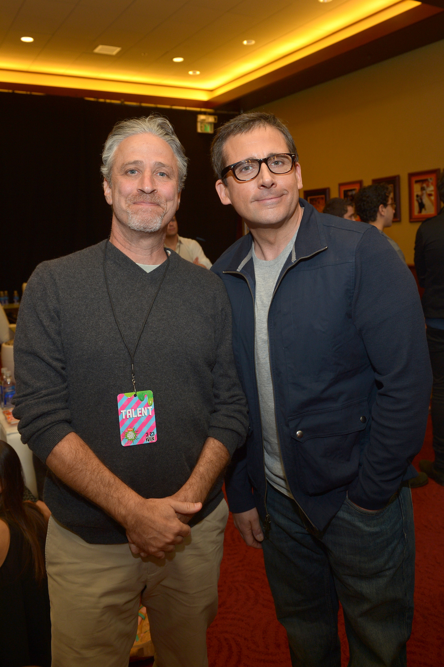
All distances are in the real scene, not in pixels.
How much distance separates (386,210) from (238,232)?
599cm

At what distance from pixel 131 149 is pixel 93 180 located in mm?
7065

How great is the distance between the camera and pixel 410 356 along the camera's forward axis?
1211 millimetres

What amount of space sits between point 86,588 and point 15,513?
0.50m

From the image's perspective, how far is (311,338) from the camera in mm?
1318

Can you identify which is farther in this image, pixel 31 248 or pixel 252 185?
pixel 31 248

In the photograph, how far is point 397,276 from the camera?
1.21m

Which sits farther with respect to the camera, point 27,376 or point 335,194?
point 335,194

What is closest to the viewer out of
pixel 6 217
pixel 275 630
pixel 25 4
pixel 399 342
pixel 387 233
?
pixel 399 342

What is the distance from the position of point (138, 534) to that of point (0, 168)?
24.5 feet

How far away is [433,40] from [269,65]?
2.43 meters

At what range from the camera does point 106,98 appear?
768 centimetres

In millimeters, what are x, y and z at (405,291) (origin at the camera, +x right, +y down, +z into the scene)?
(448, -103, 1211)

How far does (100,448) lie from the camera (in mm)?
1303

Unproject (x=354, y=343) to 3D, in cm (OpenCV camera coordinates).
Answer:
(35, 3, 132)

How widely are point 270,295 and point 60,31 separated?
19.6 ft

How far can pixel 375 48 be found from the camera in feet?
18.0

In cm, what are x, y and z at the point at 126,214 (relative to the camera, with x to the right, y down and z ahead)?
(-27, -34, 143)

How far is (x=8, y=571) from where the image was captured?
157 centimetres

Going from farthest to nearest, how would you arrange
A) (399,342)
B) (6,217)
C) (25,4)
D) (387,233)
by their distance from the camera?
(6,217)
(387,233)
(25,4)
(399,342)

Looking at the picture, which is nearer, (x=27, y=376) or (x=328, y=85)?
(x=27, y=376)

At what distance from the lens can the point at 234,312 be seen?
5.00ft

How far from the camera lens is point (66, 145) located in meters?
7.79
